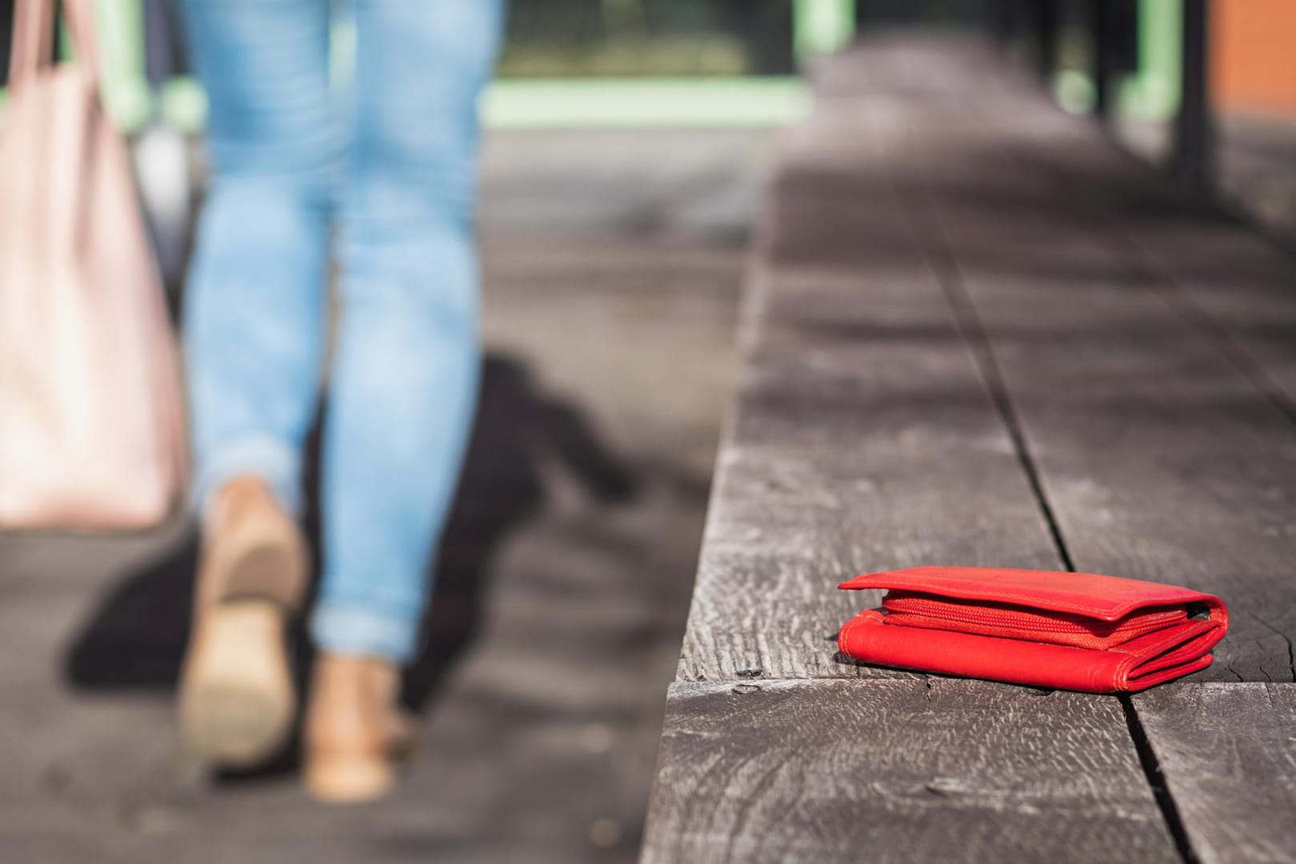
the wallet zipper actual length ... 114 millimeters.
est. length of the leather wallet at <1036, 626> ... 139 millimeters.
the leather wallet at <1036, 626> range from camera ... 873 millimeters.
